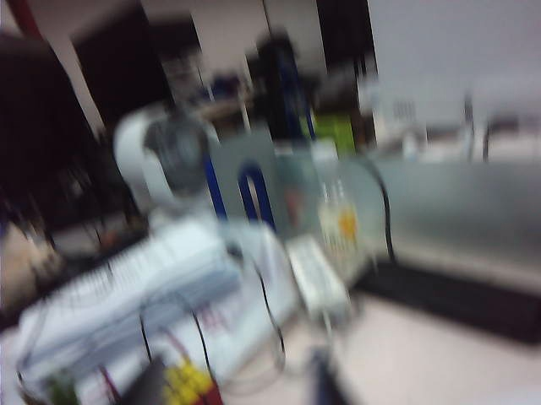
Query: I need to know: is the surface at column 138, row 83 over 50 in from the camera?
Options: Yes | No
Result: Yes
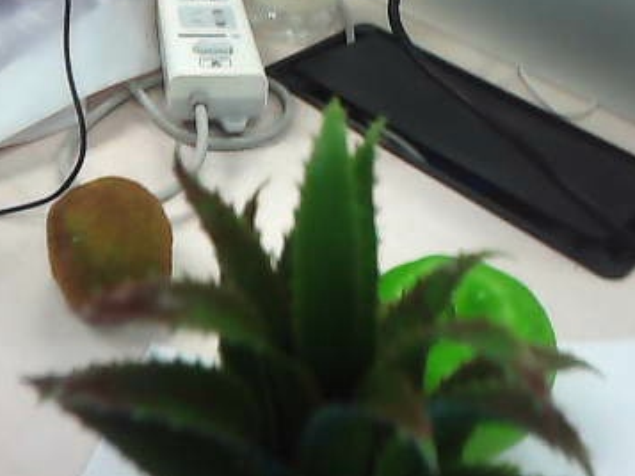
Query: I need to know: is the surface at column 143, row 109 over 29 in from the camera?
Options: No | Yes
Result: No
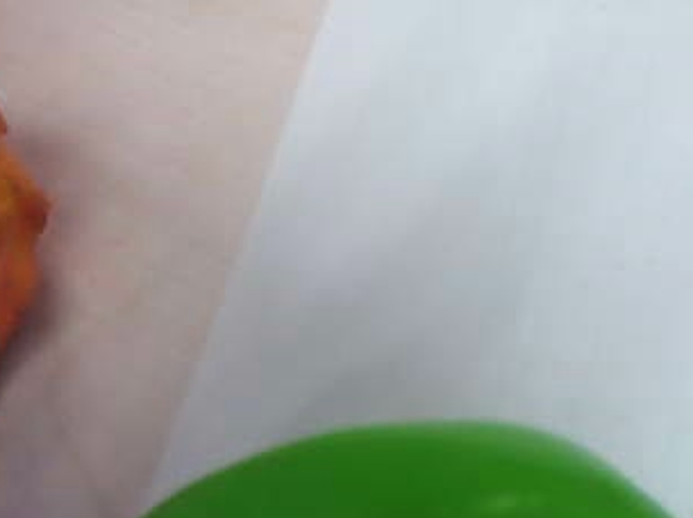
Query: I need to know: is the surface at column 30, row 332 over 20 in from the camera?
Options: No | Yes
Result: No
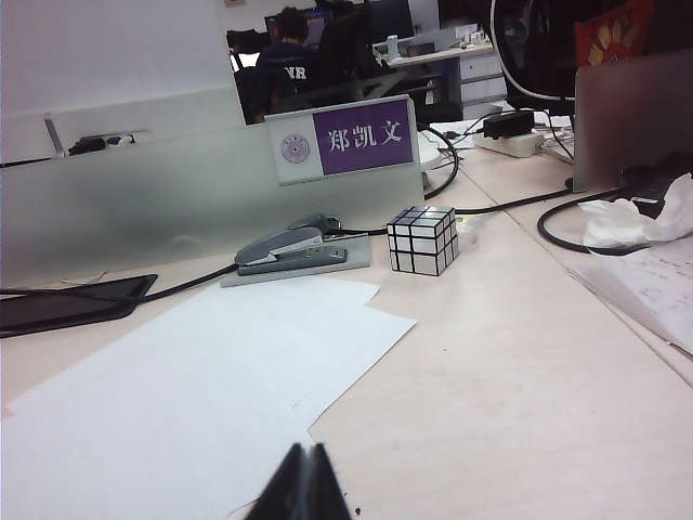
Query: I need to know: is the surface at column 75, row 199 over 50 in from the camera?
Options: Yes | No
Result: No
